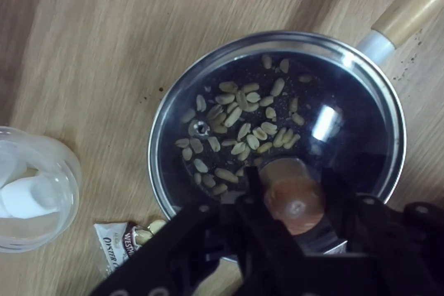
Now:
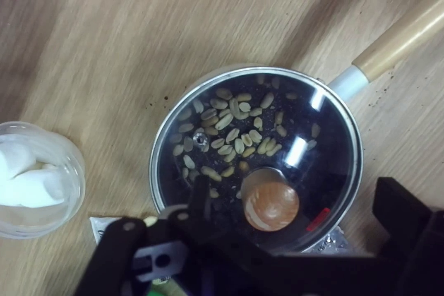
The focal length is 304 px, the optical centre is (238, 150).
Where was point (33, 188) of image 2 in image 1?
[22, 197]
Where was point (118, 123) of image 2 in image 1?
[113, 121]
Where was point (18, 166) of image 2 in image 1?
[6, 175]
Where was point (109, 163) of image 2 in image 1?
[108, 165]
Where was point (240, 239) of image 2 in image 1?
on the gripper
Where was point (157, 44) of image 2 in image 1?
[145, 29]
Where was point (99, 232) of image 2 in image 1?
[105, 239]
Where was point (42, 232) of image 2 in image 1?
[36, 243]
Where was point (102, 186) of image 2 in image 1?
[103, 191]
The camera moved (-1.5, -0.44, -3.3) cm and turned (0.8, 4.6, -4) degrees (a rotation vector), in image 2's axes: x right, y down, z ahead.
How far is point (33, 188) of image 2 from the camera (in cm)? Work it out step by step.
Match in image 1: (22, 197)
Lens distortion: small
With the camera's turn undone = (22, 197) rotated by (-0.8, -4.6, 4) degrees = (-21, 187)
Disparity in x = -21 - 33 = -54 px
Pixels from centre = -21 - 238 = -259 px
Depth = (focal length * move right - pixels from centre * move ahead) / disparity = (304 * (-1.5) - (-259) * (-3.3)) / (-54) = (-456 - 854.7) / (-54) = -1310.7 / (-54) = 24.3 cm
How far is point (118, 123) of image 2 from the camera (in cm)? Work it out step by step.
Match in image 1: (113, 121)
Lens distortion: small
With the camera's turn undone = (113, 121) rotated by (-0.8, -4.6, 4) degrees = (86, 114)
Disparity in x = 86 - 118 = -32 px
Pixels from centre = 86 - 238 = -152 px
Depth = (focal length * move right - pixels from centre * move ahead) / disparity = (304 * (-1.5) - (-152) * (-3.3)) / (-32) = (-456 - 501.6) / (-32) = -957.6 / (-32) = 29.9 cm
